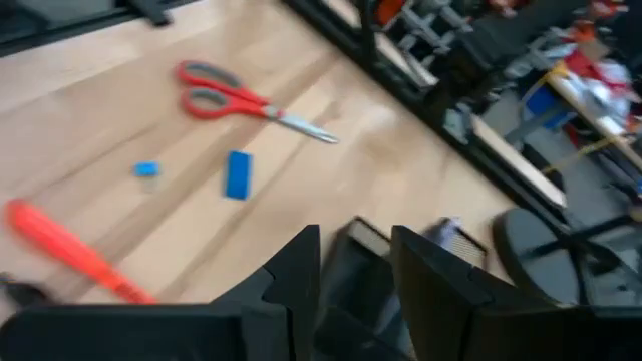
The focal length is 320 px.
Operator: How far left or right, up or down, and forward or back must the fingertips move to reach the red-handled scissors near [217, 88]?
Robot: left 122 millimetres, up 28 millimetres, forward 257 millimetres
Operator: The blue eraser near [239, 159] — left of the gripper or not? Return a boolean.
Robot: true
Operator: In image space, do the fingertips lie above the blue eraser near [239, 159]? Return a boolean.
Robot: false
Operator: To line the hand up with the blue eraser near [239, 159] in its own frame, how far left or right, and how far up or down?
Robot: left 91 millimetres, down 34 millimetres
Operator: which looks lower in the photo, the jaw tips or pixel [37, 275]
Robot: pixel [37, 275]
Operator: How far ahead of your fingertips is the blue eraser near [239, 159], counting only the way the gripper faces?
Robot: 202 millimetres
